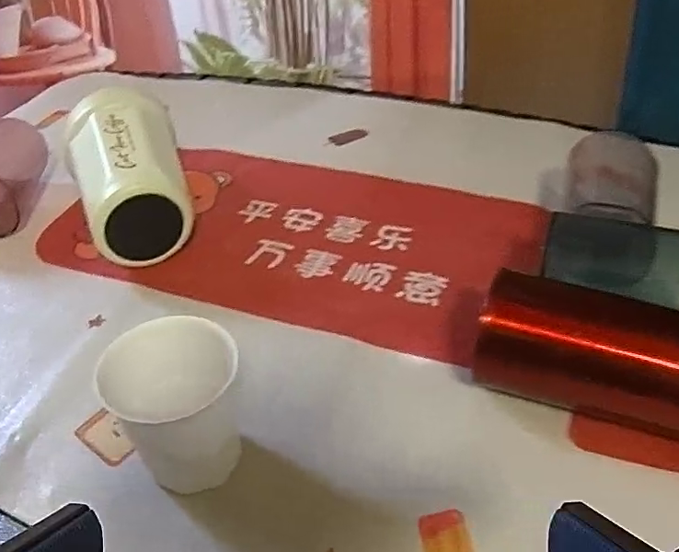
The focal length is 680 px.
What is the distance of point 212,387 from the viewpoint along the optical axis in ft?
1.04

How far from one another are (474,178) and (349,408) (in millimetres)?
248

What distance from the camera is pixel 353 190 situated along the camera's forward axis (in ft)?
1.72

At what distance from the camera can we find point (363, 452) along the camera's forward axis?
331mm

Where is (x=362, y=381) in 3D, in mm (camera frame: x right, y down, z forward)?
(13, 57, 369)

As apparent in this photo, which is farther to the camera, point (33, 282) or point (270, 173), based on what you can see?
point (270, 173)

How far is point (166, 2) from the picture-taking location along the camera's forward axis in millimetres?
876

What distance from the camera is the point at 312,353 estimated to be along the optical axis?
1.270 feet

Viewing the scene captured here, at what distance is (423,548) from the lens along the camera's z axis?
287mm

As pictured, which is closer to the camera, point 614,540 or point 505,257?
point 614,540

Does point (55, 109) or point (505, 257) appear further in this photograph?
point (55, 109)

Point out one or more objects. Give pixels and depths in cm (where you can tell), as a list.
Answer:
- cream tumbler [127,192]: 41.9 cm
- red metal bottle [661,374]: 29.6 cm
- grey-green clear cup [626,252]
- table [533,529]
- white paper cup [173,407]

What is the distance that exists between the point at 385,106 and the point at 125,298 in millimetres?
325

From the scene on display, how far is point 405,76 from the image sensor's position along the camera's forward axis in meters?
0.87

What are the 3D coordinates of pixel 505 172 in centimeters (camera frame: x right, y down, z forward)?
(13.2, -8.4, 53.7)

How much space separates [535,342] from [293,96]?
17.01 inches

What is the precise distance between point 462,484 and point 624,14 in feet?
1.53

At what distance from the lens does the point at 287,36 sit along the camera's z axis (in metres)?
0.87
